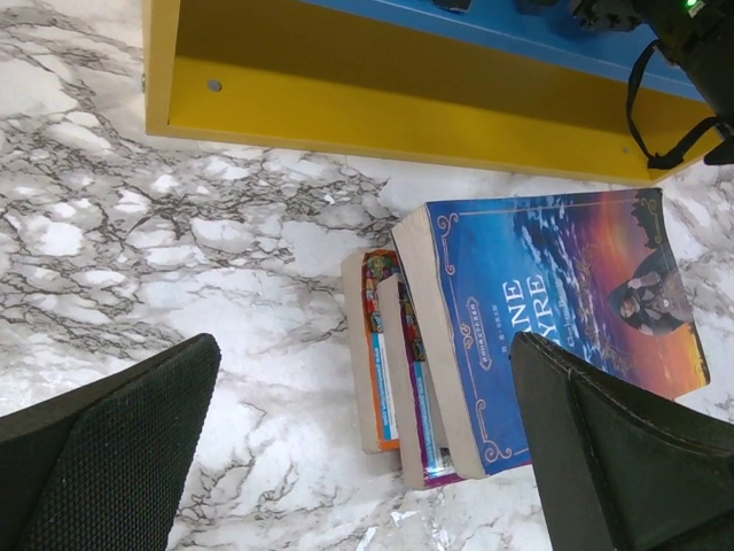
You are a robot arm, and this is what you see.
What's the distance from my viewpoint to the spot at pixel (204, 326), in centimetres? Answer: about 30.6 centimetres
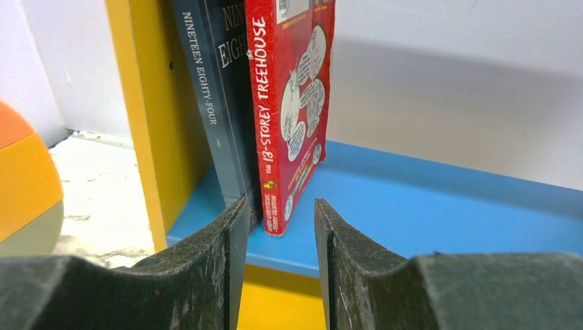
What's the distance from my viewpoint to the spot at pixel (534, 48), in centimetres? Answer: about 38.4 centimetres
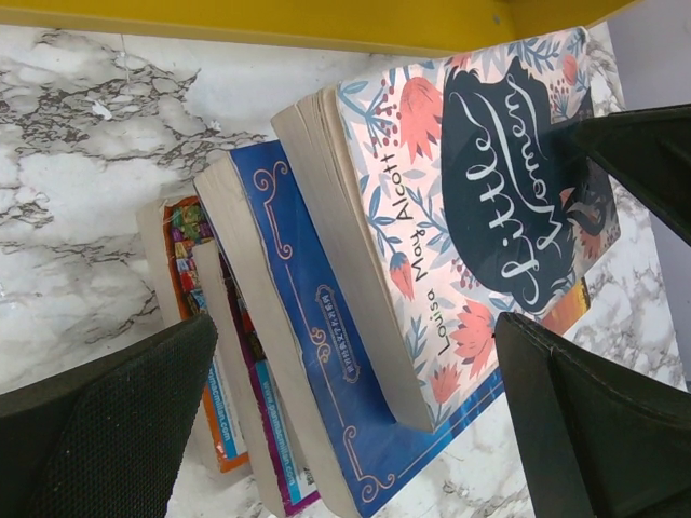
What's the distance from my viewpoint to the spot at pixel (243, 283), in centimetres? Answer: about 17.5 centimetres
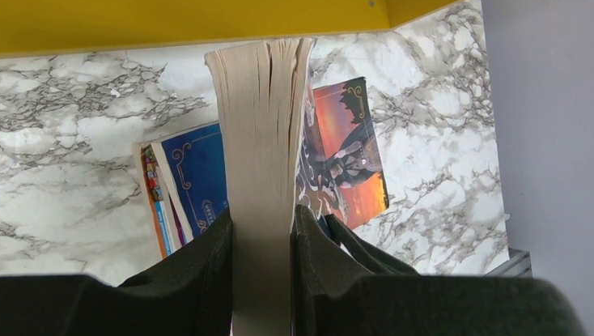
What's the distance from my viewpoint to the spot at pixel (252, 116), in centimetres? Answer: about 12.0 centimetres
